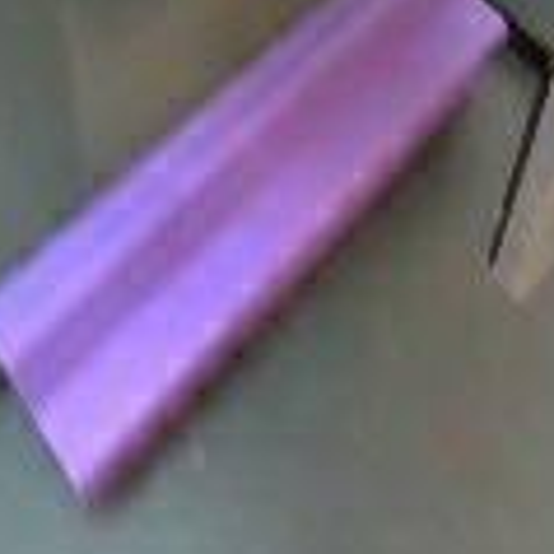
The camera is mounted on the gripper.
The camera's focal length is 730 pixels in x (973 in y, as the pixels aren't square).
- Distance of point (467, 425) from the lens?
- 18.5 cm
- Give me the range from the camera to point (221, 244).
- 17.9 cm
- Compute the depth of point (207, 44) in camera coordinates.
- 20.2 cm
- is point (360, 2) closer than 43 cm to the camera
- Yes
